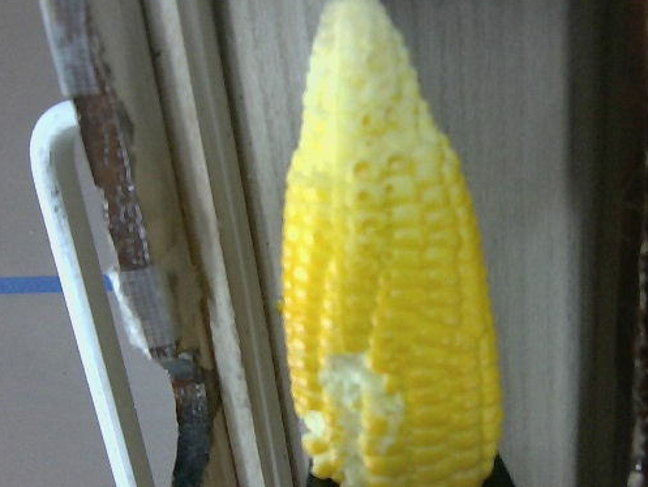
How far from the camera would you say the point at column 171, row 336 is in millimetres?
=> 158
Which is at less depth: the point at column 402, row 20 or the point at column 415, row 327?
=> point at column 415, row 327
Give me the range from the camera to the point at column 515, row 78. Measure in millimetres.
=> 154
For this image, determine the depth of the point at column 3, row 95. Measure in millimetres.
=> 332
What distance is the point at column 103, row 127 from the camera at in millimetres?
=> 136
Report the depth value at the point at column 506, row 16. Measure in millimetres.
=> 151
